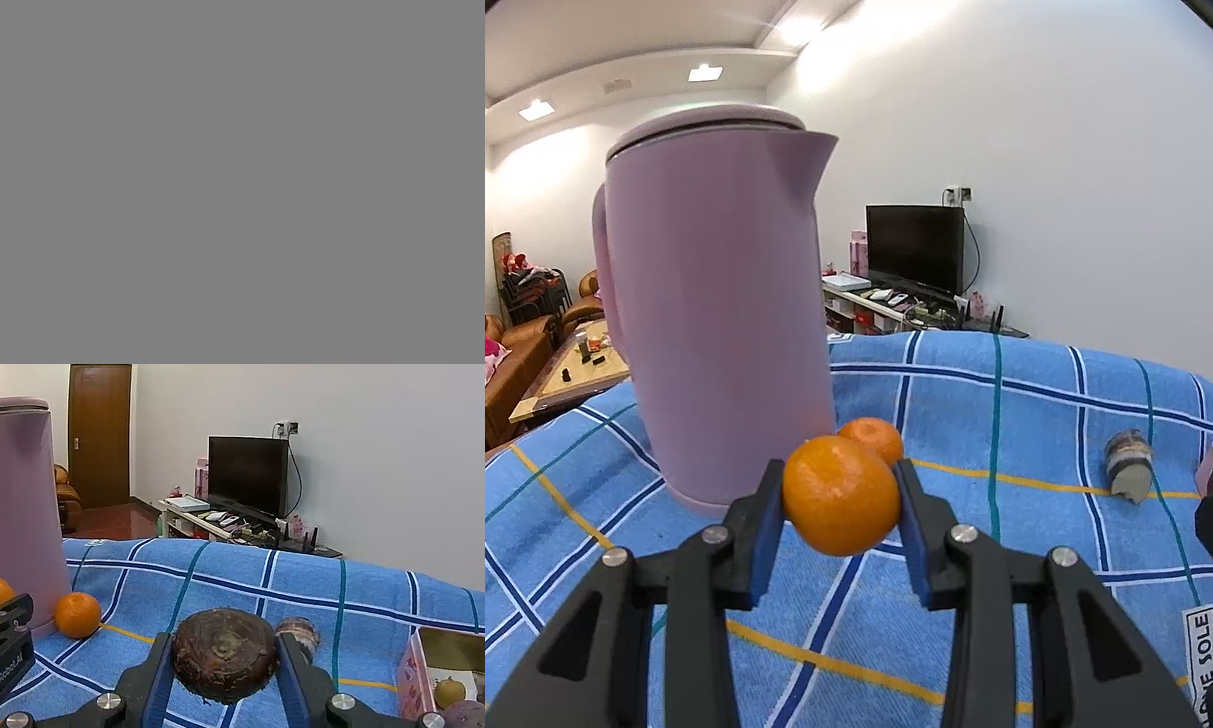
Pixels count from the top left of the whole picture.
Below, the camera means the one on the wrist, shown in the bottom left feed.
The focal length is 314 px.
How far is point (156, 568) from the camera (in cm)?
33.4
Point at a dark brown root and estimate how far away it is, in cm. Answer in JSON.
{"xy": [225, 662], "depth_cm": 9.9}
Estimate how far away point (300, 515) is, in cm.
175.7
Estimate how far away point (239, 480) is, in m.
1.966
